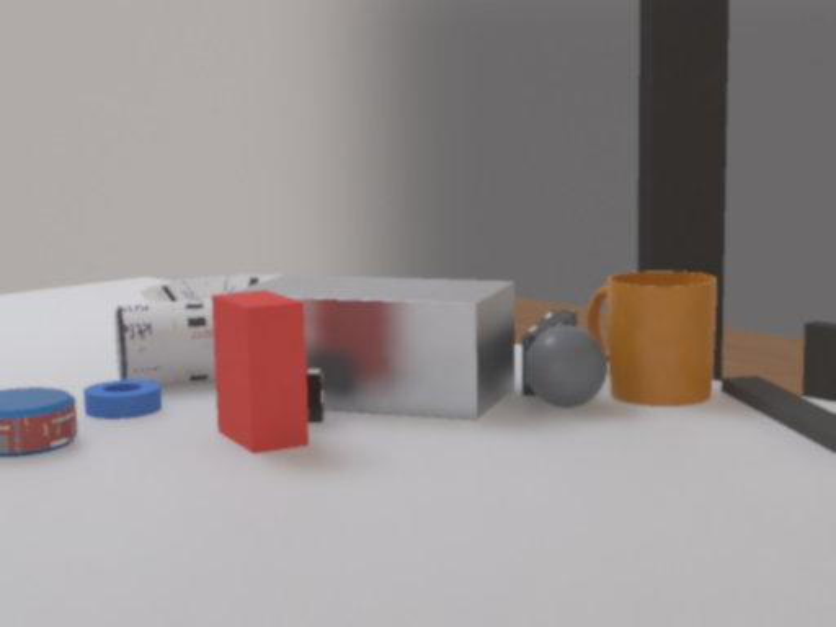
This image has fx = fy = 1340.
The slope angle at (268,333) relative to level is 90°.
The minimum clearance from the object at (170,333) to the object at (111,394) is 2.4 cm.
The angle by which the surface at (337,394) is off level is 90°.
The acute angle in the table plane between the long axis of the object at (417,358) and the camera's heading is 71°.
